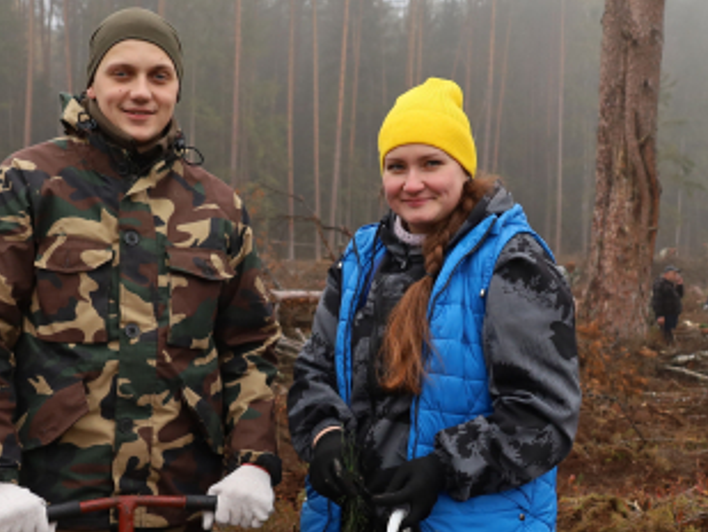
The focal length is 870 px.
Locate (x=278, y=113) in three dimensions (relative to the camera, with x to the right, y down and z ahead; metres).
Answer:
(-3.54, -6.88, 40.15)

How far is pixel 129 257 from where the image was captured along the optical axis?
7.91 feet

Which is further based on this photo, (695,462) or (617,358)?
(617,358)

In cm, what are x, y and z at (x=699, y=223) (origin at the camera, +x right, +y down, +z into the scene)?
(2129, -245, 5633)

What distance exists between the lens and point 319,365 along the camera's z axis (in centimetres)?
264

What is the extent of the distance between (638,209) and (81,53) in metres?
33.1

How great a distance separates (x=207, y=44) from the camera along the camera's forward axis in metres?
36.4

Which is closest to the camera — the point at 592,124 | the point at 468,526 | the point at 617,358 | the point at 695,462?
the point at 468,526

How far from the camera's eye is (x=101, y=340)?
7.65 ft

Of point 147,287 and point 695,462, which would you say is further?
point 695,462

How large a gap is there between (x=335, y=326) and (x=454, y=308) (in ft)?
1.43

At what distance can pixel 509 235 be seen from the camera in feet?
7.99

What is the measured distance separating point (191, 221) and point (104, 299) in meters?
0.35

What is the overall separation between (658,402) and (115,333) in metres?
8.75

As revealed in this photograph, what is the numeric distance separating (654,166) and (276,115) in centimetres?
2652

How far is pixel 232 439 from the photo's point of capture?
8.13 ft

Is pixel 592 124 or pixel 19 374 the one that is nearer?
pixel 19 374

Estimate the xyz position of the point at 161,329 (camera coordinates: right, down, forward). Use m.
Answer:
(-0.55, 0.18, 2.42)

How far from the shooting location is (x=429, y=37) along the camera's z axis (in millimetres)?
45240

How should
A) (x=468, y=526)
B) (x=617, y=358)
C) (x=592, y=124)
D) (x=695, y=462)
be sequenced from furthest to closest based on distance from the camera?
(x=592, y=124) > (x=617, y=358) > (x=695, y=462) > (x=468, y=526)

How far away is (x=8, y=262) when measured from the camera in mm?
2269

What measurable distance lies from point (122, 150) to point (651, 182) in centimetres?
1004

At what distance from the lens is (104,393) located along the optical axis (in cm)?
231
